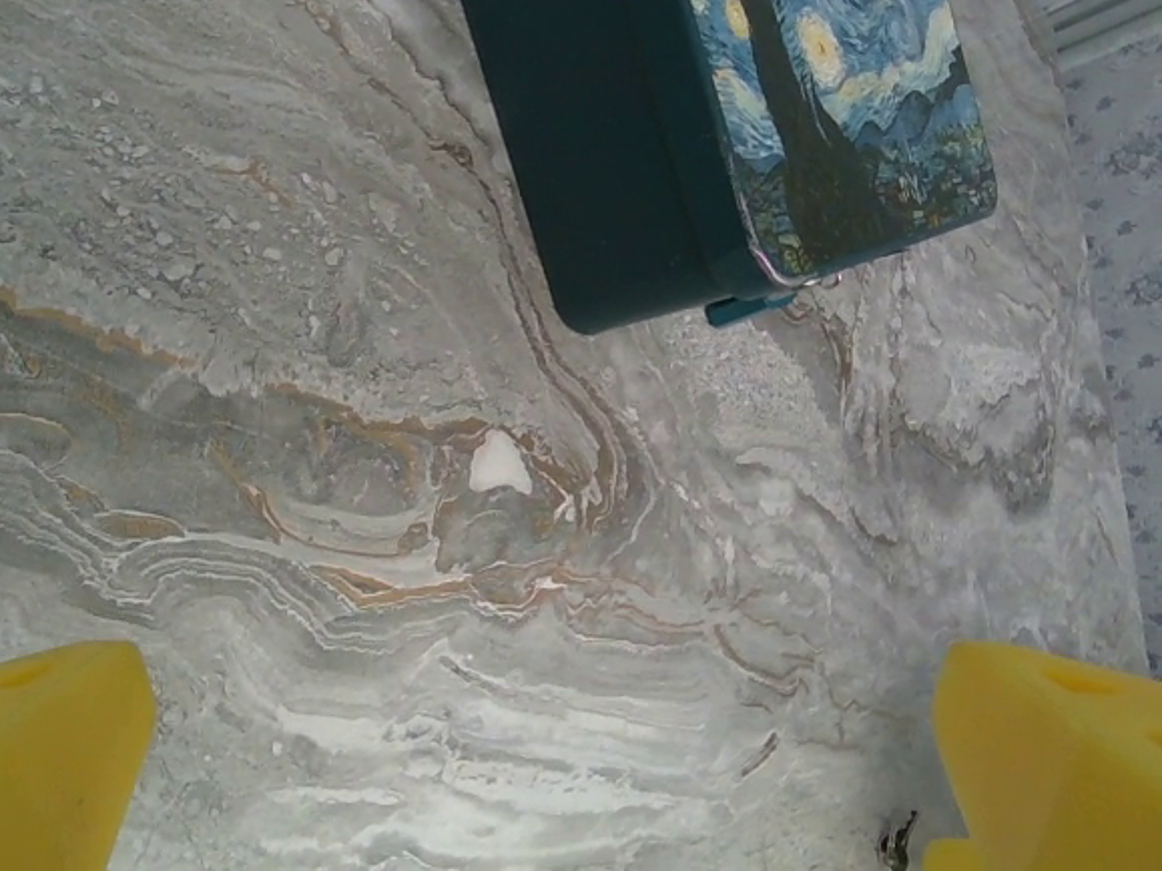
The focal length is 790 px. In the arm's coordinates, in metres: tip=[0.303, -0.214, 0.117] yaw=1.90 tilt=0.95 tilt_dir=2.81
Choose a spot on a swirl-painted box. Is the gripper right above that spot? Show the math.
Swirl-painted box: at (721, 89)
Where the gripper would land: (233, 641)
Offset right in the picture: about 0.074 m
Offset up in the picture: about 0.126 m
Picture right, in the arm's axes = (cos(yaw), sin(yaw)) = (cos(1.90), sin(1.90)) = (-0.323, 0.946)
Picture up, in the arm's axes = (-sin(yaw), cos(yaw)) = (-0.946, -0.323)
Move = offset right * picture right + offset up * picture up = 0.074 * (-0.323, 0.946) + 0.126 * (-0.946, -0.323) = (-0.143, 0.029) m
New position = tip + move = (0.303, -0.214) + (-0.143, 0.029) = (0.160, -0.185) m
Distance to move = sqrt((-0.143)^2 + 0.029^2) = 0.146 m
Lined up (within 0.02 m)? 0.146 >= 0.02, so no
